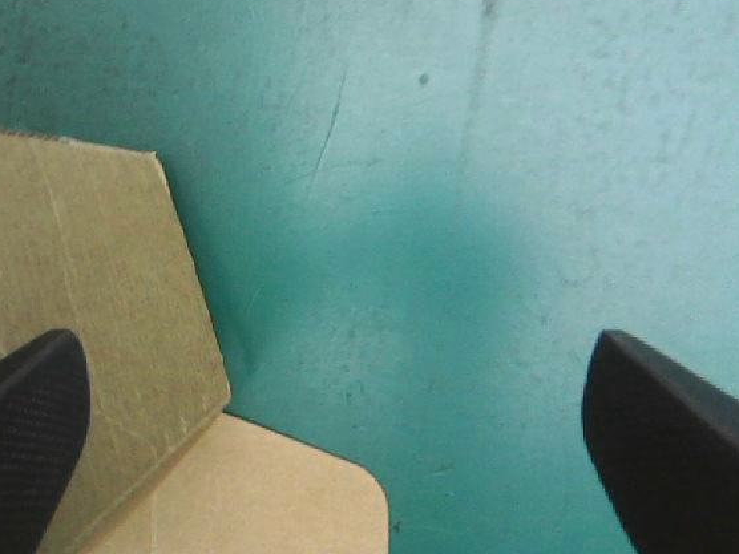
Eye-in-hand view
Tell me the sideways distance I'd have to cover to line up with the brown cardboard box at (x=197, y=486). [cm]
Taken left-right from the claw, the brown cardboard box at (x=197, y=486) is located 5.6 cm left.
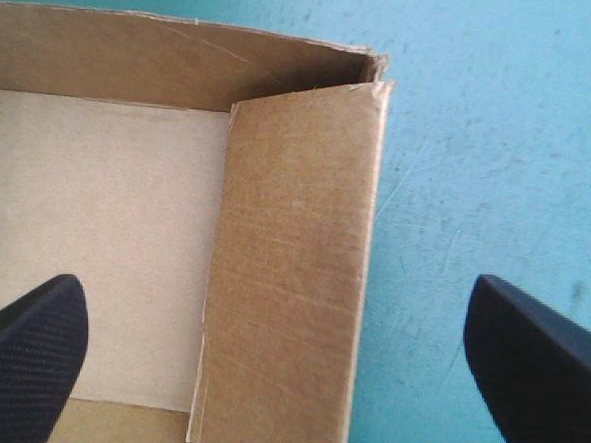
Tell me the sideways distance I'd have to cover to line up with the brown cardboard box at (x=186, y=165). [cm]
Taken left-right from the claw, the brown cardboard box at (x=186, y=165) is located 5.0 cm left.
